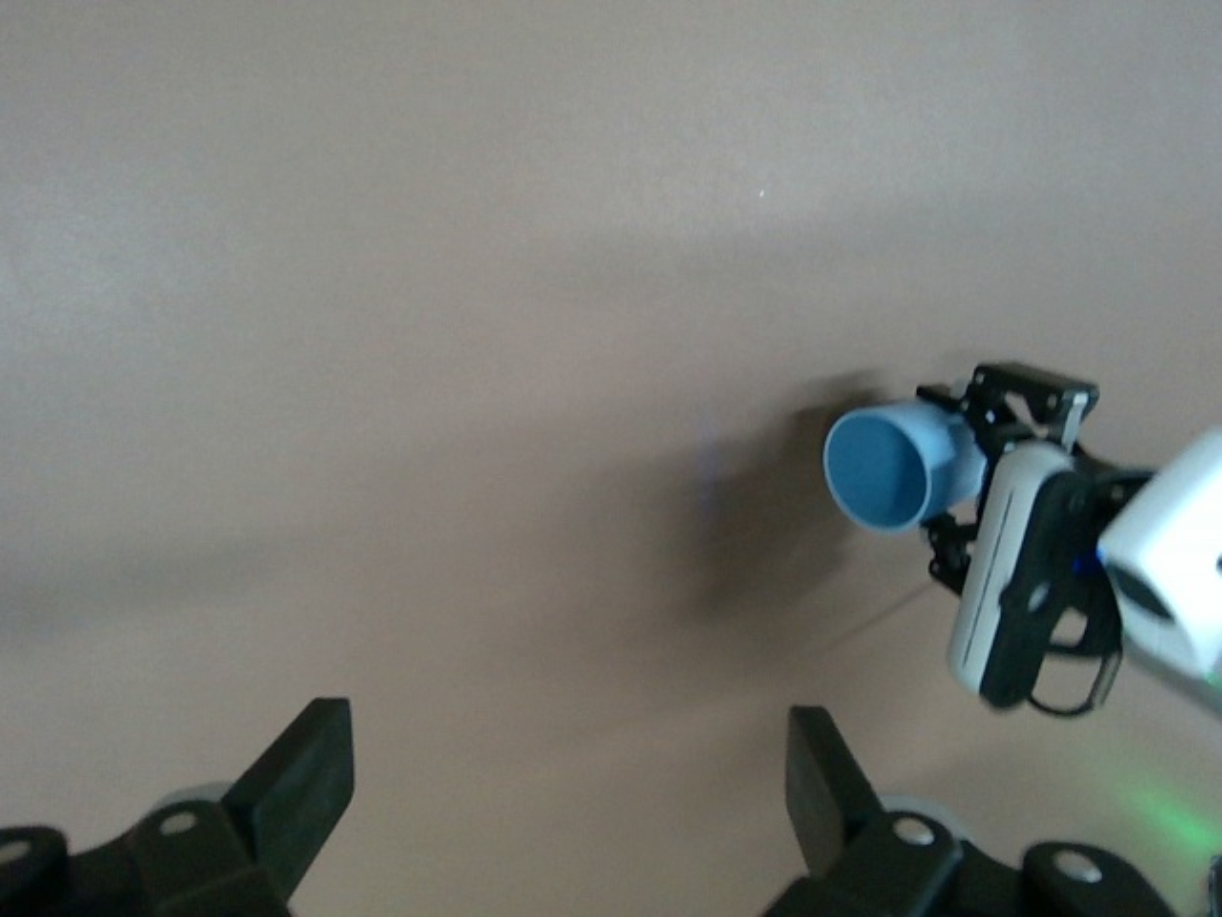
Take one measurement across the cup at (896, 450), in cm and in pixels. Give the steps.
Physical span ≈ 6.5 cm
Opposite edges: (875, 406), (928, 518)
Apparent span = √((928 - 875)² + (518 - 406)²) = 124 px
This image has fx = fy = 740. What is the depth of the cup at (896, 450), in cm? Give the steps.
Distance from the camera = focal length × physical span / apparent span = 740 × 6.5 / 124 = 38.8 cm
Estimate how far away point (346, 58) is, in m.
0.37
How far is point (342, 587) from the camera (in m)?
0.43
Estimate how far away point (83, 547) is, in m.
0.39
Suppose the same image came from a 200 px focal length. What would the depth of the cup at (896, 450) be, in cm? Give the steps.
Distance from the camera = focal length × physical span / apparent span = 200 × 6.5 / 124 = 10.5 cm
